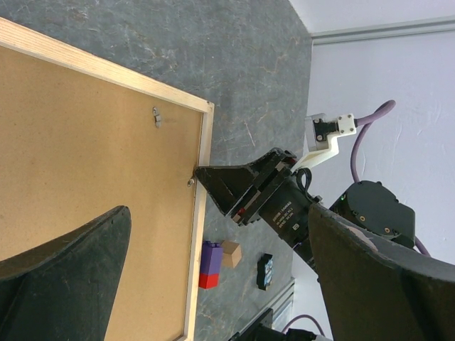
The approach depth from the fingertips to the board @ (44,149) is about 84 mm.
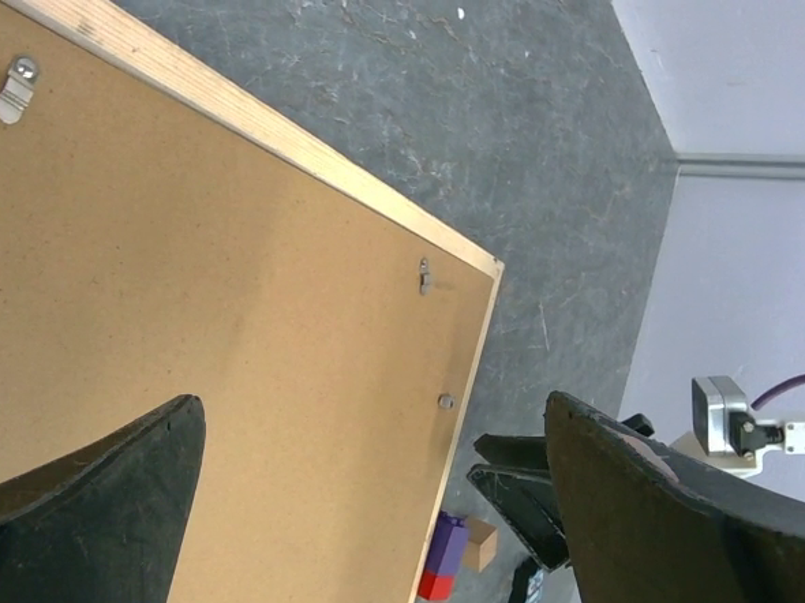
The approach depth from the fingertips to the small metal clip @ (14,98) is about 96 mm.
